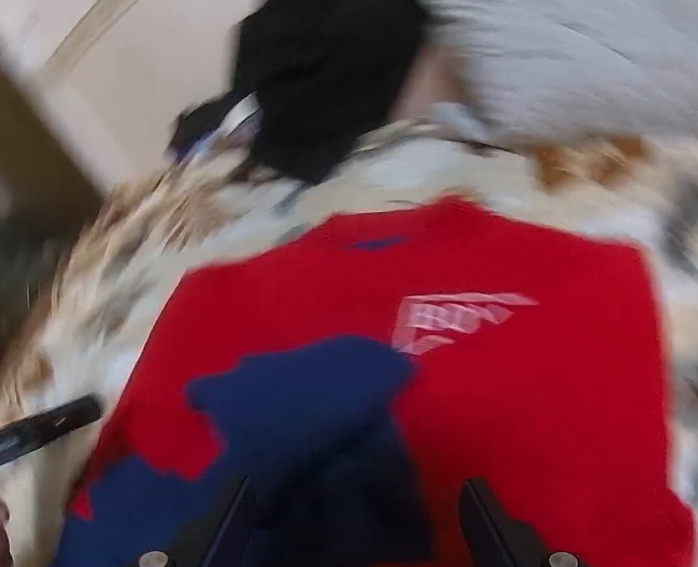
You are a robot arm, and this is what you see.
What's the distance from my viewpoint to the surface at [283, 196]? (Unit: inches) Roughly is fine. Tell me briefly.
Roughly 19 inches.
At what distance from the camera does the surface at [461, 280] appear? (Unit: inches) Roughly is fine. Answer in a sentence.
I'd say 10 inches.
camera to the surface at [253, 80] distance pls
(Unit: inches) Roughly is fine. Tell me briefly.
Estimated at 24 inches.
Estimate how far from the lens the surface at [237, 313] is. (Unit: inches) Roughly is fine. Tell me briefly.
Close to 13 inches.
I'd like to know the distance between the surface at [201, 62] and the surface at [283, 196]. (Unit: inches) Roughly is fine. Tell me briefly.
About 27 inches apart.
